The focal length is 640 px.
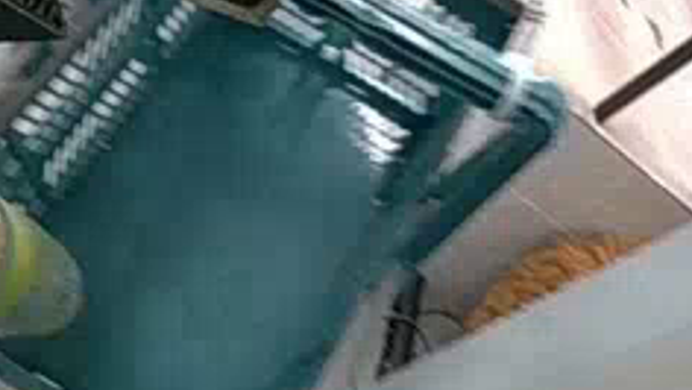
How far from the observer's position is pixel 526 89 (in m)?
0.18

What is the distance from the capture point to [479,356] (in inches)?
10.95

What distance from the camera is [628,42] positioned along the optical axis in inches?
57.18

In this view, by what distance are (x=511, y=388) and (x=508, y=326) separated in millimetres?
30

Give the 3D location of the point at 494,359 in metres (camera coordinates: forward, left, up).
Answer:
(0.271, -0.062, -0.069)

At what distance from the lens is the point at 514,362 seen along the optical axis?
0.849 ft

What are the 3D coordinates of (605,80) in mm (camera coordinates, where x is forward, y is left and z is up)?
(1205, -469, 207)

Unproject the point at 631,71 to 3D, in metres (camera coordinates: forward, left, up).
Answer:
(1.338, -0.572, 0.247)

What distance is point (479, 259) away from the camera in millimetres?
1206

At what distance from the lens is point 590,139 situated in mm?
1030

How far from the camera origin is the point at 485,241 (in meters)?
1.18

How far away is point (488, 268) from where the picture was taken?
121.7 centimetres

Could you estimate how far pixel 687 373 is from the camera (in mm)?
215

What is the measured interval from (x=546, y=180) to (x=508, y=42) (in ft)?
3.04
